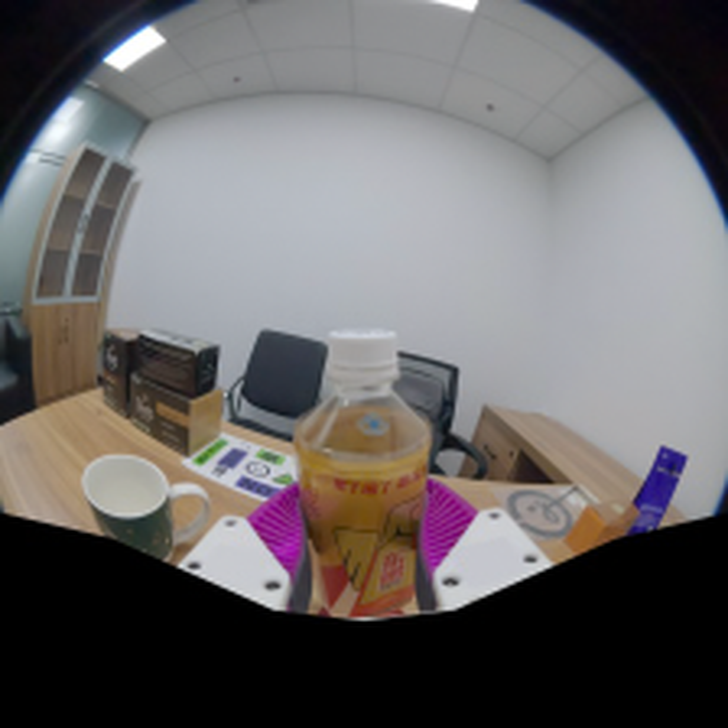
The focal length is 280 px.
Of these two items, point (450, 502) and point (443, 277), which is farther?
point (443, 277)

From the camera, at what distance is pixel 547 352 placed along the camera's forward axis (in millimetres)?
1432

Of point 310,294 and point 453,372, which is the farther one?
point 310,294

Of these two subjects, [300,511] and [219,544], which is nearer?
[219,544]

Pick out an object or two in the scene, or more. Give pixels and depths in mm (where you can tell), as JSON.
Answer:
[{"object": "white cap", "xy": [362, 359], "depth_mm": 100}, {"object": "counter", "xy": [66, 456]}, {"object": "bottle", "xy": [362, 472], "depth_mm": 88}, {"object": "mug", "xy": [131, 502]}]

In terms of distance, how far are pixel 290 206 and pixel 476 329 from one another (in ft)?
4.179

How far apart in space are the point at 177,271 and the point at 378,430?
1905 millimetres

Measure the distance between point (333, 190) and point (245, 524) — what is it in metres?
1.686

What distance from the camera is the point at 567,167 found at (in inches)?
46.04

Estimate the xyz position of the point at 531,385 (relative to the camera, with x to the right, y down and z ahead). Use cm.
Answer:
(102.8, 14.1, 154.8)

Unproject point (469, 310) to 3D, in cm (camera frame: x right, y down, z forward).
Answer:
(58.2, -29.2, 150.3)

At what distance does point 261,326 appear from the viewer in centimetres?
150.1

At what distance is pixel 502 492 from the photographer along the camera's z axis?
480 millimetres

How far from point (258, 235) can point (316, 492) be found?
1.656 metres

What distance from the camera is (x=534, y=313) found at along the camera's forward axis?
1.510 m

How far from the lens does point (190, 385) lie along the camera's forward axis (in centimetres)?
34.4

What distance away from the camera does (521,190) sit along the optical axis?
4.620 ft

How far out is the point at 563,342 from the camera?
1287 mm
